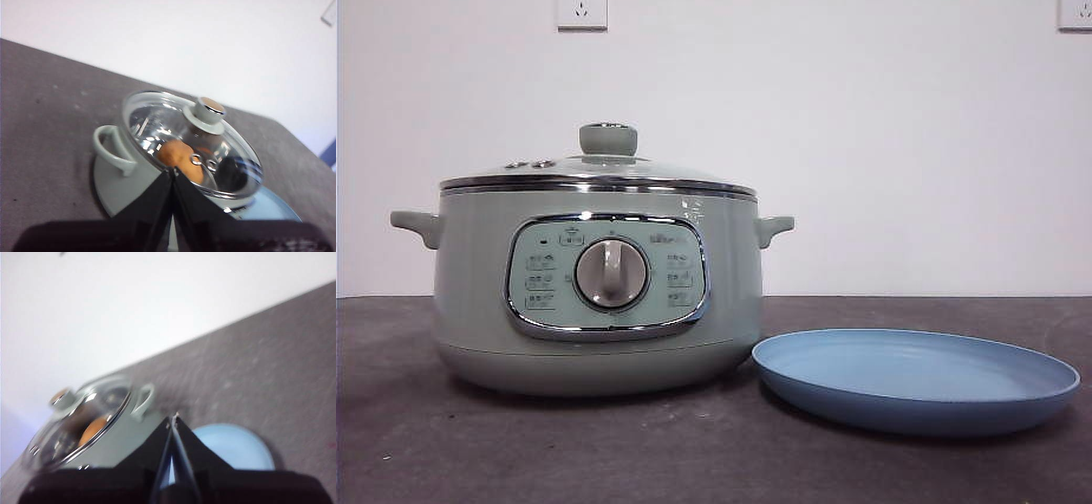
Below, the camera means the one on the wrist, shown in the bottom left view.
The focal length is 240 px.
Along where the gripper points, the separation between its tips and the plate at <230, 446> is 19.3 centimeters.
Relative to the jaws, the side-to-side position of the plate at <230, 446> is 9.2 centimeters to the right.
